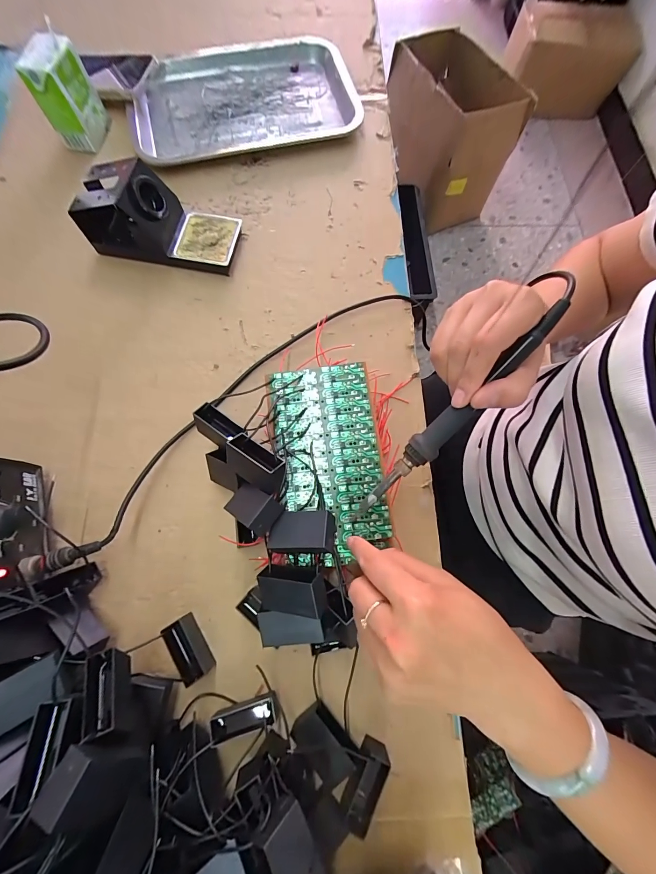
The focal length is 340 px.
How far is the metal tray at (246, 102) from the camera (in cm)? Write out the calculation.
Edges: (128, 116), (351, 78)
True size ≈ 31.6 cm
Size in the image = √((351 - 128)² + (116 - 78)²) = 226 px
Depth = focal length × true size / size in the image = 340 × 31.6 / 226 = 47.5 cm
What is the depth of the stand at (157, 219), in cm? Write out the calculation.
Edges: (83, 183), (229, 272)
True size ≈ 19.3 cm
Size in the image = √((229 - 83)² + (272 - 183)²) = 171 px
Depth = focal length × true size / size in the image = 340 × 19.3 / 171 = 38.4 cm
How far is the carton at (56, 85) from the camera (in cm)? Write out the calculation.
Edges: (31, 36), (102, 146)
True size ≈ 16.0 cm
Size in the image = √((102 - 31)² + (146 - 36)²) = 131 px
Depth = focal length × true size / size in the image = 340 × 16.0 / 131 = 41.5 cm
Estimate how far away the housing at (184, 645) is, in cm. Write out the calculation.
Edges: (174, 621), (202, 678)
True size ≈ 5.3 cm
Size in the image = √((202 - 174)² + (678 - 621)²) = 64 px
Depth = focal length × true size / size in the image = 340 × 5.3 / 64 = 28.2 cm
